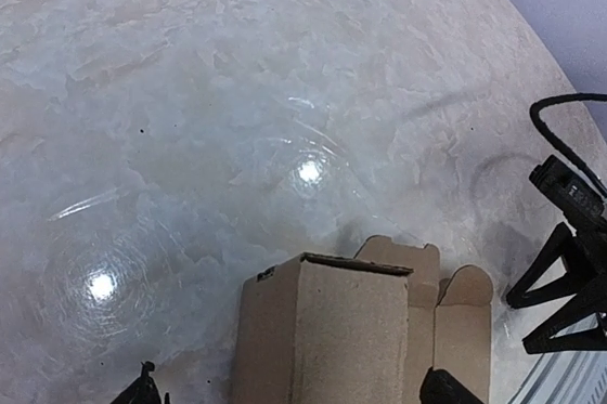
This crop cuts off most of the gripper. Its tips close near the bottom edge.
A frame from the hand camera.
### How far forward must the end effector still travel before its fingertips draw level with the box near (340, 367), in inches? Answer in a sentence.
For the fingertips to be even with the box near (340, 367), the arm must advance 1.1 in.

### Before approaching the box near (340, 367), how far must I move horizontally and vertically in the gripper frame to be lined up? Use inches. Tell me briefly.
Go 0.7 in to the right and 0.9 in down.

